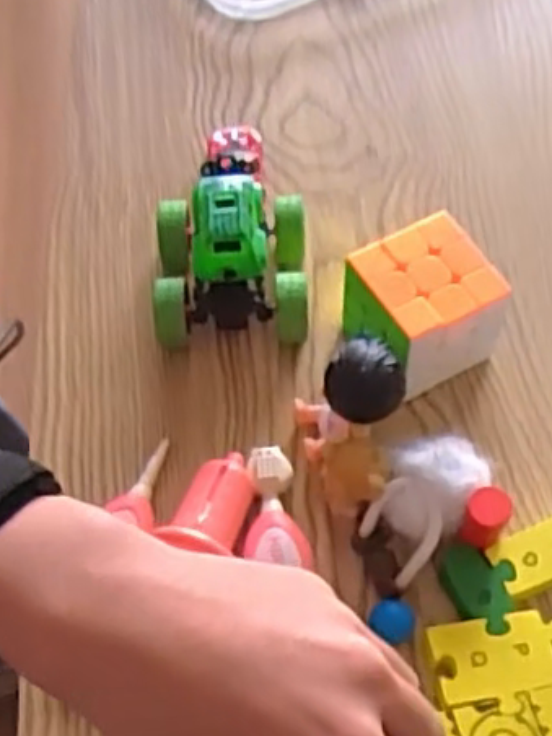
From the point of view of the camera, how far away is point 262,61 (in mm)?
618

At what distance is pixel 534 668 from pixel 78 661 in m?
0.205

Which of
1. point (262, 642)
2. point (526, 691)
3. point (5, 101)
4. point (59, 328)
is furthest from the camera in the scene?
point (5, 101)

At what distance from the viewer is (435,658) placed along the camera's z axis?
1.324 feet

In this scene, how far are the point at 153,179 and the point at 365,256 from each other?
0.518ft

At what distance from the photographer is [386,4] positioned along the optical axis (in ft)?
2.104

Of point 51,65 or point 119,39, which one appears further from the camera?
point 51,65

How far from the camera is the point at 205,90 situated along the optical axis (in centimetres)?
59.7

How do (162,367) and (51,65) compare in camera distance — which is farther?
(51,65)

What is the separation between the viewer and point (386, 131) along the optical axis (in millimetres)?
576

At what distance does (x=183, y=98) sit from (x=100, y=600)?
1.276 feet

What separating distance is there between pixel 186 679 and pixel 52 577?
50 millimetres

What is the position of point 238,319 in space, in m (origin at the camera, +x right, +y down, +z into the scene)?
(-0.019, -0.024, 0.495)

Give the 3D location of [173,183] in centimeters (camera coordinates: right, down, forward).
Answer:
(-5.9, -10.5, 56.1)

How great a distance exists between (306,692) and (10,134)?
100.4 centimetres

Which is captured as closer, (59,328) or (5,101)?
(59,328)

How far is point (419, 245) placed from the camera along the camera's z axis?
463 millimetres

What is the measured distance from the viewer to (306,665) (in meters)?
0.288

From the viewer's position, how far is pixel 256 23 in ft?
2.059

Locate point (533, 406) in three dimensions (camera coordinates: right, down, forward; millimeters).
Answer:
(126, 19, 482)

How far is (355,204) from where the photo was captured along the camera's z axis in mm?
561

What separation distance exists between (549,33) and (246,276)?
289 mm

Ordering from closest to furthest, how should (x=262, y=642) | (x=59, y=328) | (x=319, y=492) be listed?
(x=262, y=642) → (x=319, y=492) → (x=59, y=328)
